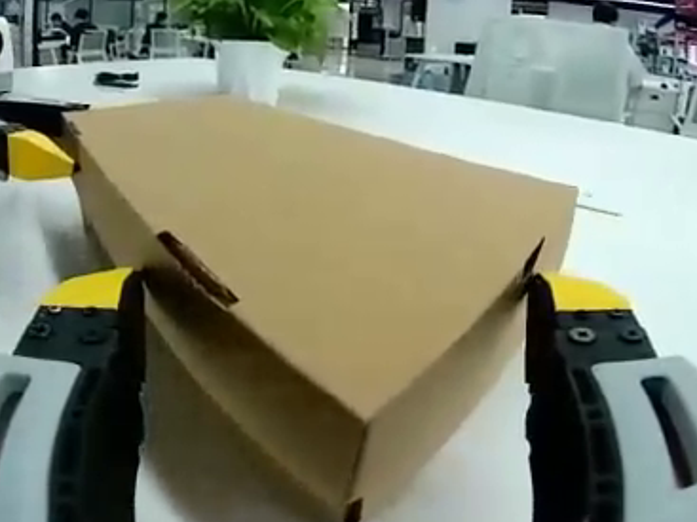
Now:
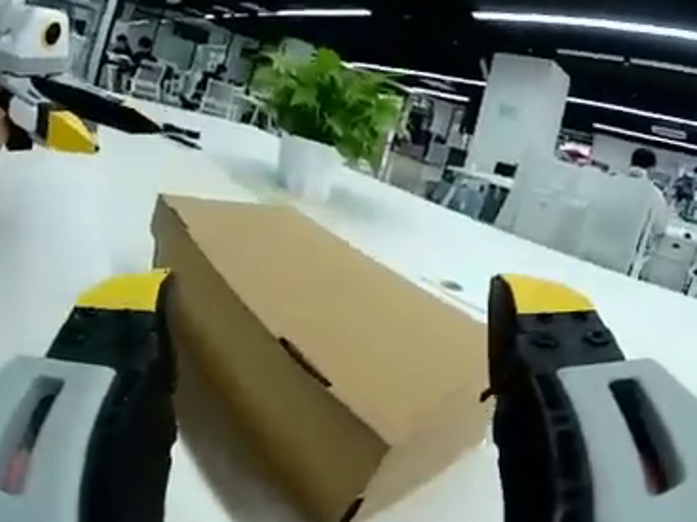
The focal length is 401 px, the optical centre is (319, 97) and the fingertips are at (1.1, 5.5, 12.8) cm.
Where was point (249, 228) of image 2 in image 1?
[158, 121]
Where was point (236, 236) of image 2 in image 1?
[138, 133]
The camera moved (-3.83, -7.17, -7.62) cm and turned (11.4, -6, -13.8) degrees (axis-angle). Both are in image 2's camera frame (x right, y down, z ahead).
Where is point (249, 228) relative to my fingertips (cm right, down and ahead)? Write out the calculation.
In image 1: (158, 121)
Lens distortion: too large to triangulate
Estimated depth ≈ 33.1 cm
Right of the camera ≈ -6.1 cm
Down from the camera ≈ 11.4 cm
From the fingertips = (right, down, depth) - fingertips = (-6.1, 11.4, 33.1) - (1.1, 5.5, 12.8) = (-7.2, 5.9, 20.3) cm
Would the fingertips close on that exact spot? no
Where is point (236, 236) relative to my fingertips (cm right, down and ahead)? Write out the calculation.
In image 1: (138, 133)
Lens distortion: too large to triangulate
Estimated depth ≈ 30.3 cm
Right of the camera ≈ -6.7 cm
Down from the camera ≈ 11.2 cm
From the fingertips = (right, down, depth) - fingertips = (-6.7, 11.2, 30.3) - (1.1, 5.5, 12.8) = (-7.8, 5.7, 17.5) cm
Would the fingertips close on that exact spot? no
